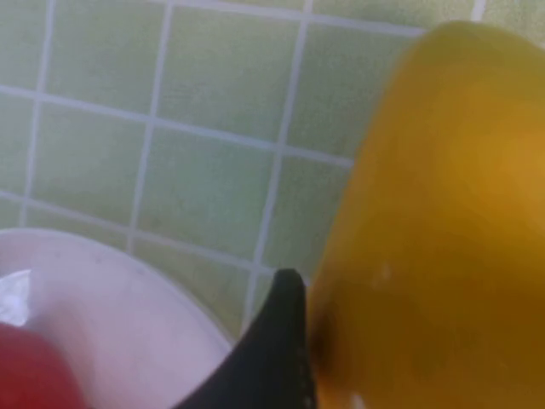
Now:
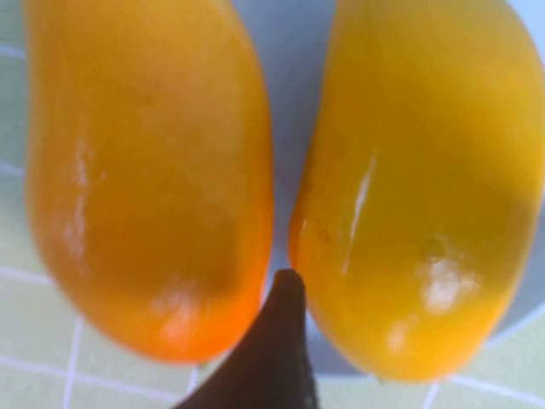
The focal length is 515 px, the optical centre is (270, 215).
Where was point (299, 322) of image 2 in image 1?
on the gripper
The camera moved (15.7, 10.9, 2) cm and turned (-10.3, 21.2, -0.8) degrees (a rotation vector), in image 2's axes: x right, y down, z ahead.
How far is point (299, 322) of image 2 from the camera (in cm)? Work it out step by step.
In image 1: it moves with the camera, so can't triangulate
Depth by eye ~ 9.7 cm
